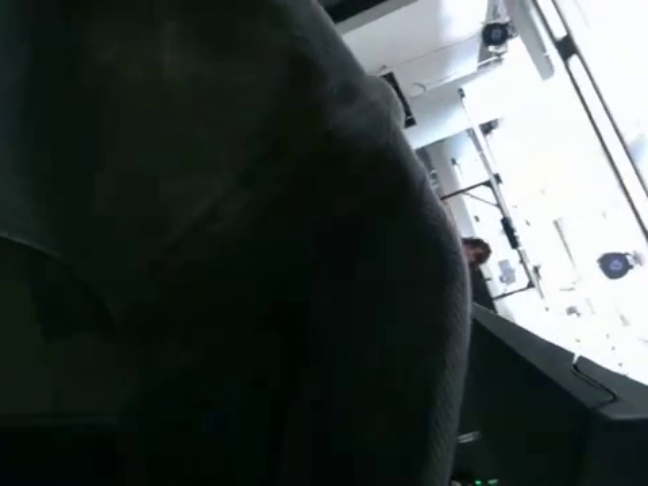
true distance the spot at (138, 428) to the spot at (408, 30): 17.5ft
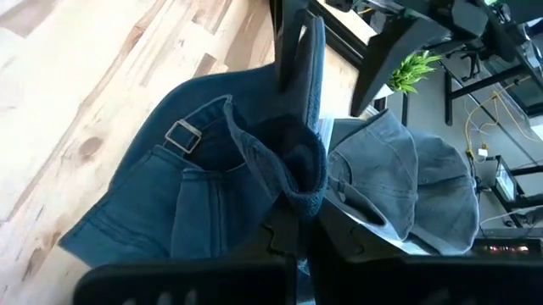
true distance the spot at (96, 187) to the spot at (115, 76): 0.5ft
